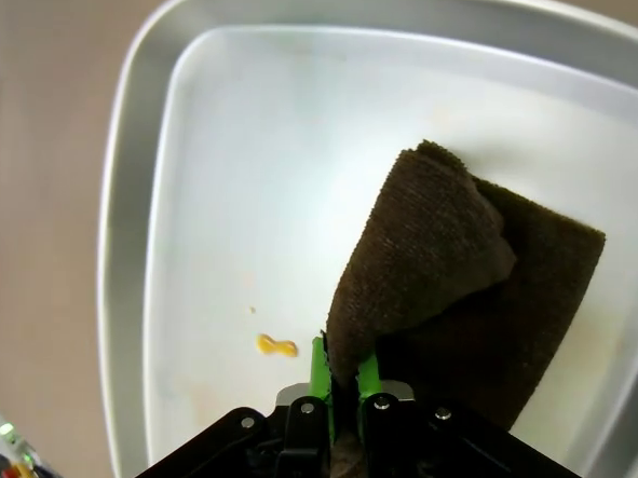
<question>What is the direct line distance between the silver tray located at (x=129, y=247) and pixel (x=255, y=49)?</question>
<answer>126 mm</answer>
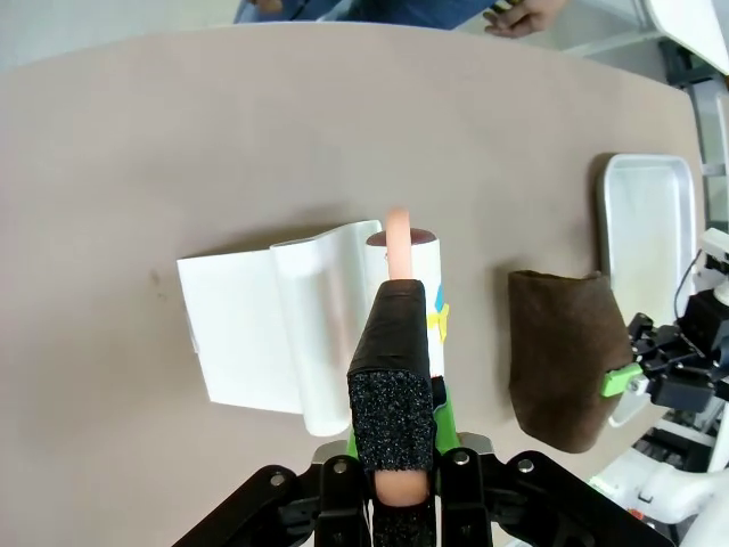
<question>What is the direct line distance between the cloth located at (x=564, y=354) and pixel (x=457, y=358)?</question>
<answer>98 mm</answer>
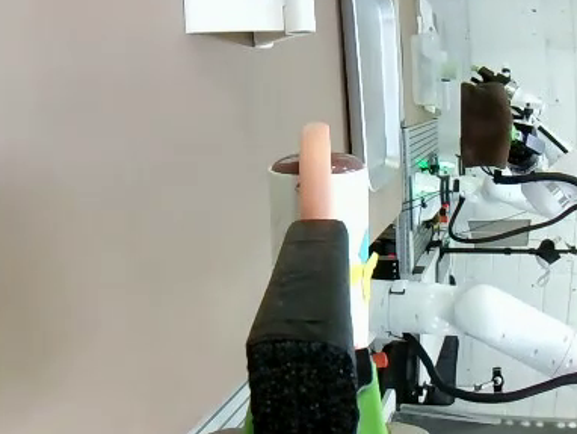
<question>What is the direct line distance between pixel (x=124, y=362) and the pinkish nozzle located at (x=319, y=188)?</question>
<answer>244 mm</answer>
